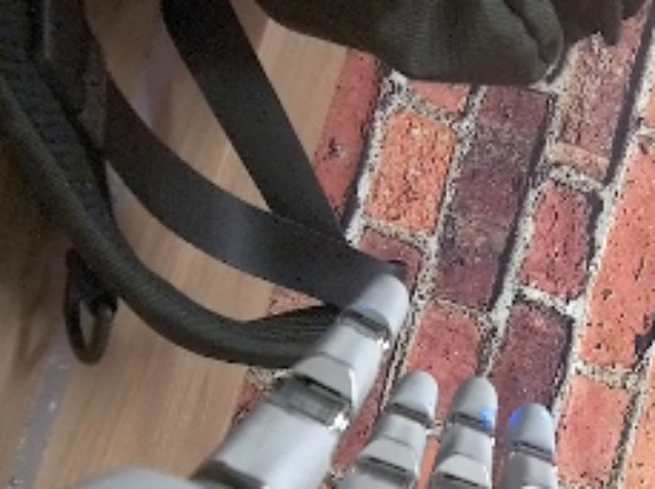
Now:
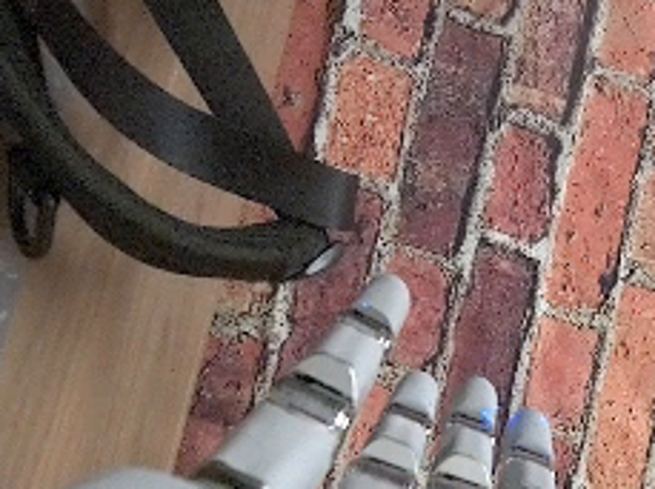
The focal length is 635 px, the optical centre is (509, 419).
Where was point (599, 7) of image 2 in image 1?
[646, 67]
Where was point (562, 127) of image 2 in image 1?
[603, 185]
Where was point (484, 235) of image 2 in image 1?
[521, 292]
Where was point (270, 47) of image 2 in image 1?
[318, 101]
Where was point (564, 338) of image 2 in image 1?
[596, 398]
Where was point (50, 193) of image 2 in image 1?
[108, 304]
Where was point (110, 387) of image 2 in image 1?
[147, 451]
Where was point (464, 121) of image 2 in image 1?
[506, 177]
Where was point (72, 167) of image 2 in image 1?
[131, 284]
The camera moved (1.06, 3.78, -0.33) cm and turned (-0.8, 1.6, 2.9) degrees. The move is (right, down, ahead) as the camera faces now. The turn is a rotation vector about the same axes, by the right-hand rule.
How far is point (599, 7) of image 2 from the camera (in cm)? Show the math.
Same point in image 1: (646, 67)
Lens distortion: small, but non-square pixels can throw off triangulation
Estimated depth: about 56.2 cm
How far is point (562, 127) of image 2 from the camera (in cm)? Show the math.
Same point in image 1: (603, 185)
Lens distortion: small, but non-square pixels can throw off triangulation
Estimated depth: about 55.9 cm
